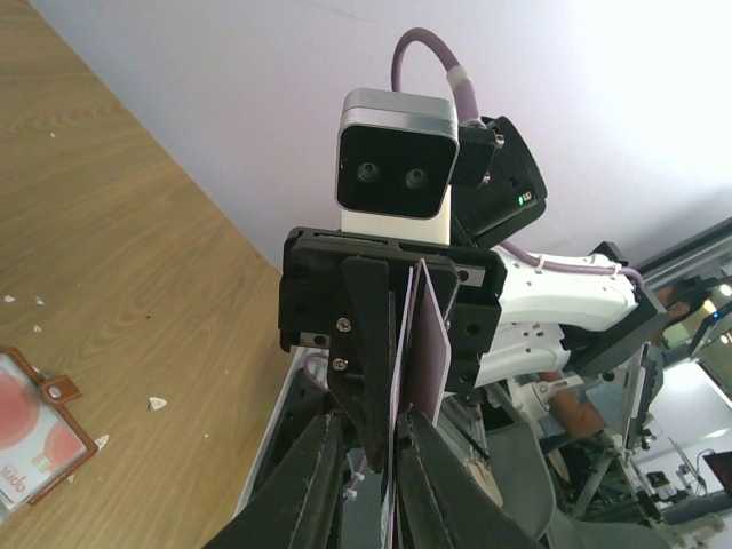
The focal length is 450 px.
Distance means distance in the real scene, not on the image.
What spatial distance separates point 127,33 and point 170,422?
541 mm

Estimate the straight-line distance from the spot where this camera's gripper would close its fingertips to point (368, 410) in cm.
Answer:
4.9

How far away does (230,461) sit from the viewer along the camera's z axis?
1.492 feet

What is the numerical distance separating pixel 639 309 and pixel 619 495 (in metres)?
3.113

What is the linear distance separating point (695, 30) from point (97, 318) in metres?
0.764

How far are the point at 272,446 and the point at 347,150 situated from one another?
0.432 m

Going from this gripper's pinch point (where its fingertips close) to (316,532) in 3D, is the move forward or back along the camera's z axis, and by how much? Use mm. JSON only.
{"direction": "back", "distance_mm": 38}

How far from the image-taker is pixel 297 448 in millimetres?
75

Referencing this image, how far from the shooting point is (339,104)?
0.642 metres

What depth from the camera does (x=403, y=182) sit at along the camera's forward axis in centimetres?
17.0

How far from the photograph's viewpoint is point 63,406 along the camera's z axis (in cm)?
34.5

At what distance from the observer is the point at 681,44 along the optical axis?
565 mm

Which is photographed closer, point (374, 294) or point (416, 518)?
point (416, 518)

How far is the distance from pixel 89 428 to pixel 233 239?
36.4 cm

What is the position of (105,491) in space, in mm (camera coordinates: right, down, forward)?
(-200, 164, 344)

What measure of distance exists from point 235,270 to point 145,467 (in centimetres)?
30.9

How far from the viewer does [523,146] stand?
0.247 m

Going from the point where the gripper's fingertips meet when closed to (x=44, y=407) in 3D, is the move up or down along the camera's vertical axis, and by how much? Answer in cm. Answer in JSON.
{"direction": "down", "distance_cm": 6.2}

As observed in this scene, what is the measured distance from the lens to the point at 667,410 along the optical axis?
304.2cm

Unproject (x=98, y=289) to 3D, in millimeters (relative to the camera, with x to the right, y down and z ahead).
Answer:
(-259, 10, 434)

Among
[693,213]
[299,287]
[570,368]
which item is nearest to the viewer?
[299,287]

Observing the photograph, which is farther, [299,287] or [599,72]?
[599,72]

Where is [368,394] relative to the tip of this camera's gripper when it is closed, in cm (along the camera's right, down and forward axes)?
(0.1, 0.3, 5.0)

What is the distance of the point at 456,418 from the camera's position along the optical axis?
1.030 meters

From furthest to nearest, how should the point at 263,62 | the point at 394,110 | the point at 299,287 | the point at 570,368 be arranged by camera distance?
the point at 263,62 → the point at 570,368 → the point at 299,287 → the point at 394,110

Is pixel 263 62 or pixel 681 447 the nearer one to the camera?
pixel 263 62

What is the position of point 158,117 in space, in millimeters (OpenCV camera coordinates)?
(-310, -244, 670)
